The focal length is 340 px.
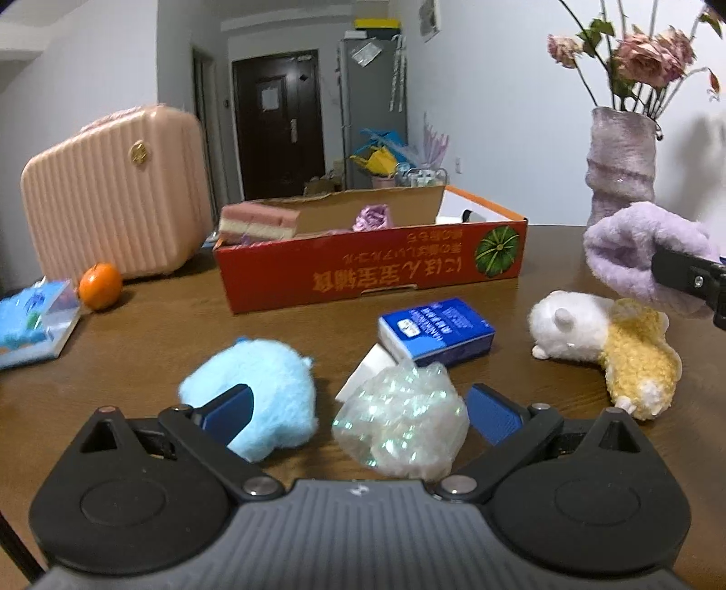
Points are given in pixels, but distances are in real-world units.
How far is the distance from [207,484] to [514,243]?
36.8 cm

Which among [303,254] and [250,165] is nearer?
[303,254]

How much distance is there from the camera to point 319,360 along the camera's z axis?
0.849 ft

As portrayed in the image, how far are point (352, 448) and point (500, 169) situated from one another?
1.404 metres

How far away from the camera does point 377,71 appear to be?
2.401 metres

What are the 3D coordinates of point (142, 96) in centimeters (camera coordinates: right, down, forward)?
(-168.4, -159.5, 184.0)

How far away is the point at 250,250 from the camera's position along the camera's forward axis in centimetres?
29.4

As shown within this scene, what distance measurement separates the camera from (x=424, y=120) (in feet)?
7.096

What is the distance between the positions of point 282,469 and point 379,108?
2.985m

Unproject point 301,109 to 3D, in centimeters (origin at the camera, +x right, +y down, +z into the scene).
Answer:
(-79.8, -259.8, 397.4)

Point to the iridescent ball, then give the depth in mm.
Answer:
(402, 422), 145 mm

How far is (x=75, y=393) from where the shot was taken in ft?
0.703

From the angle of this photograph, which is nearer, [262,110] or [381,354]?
[381,354]

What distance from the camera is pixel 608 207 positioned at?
444mm

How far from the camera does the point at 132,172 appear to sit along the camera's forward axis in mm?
339

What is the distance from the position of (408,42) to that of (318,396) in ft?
9.636

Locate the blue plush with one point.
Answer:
[260,404]

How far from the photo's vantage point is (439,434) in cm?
14.0

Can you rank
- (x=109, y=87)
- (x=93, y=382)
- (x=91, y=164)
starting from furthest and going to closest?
(x=109, y=87) > (x=91, y=164) > (x=93, y=382)
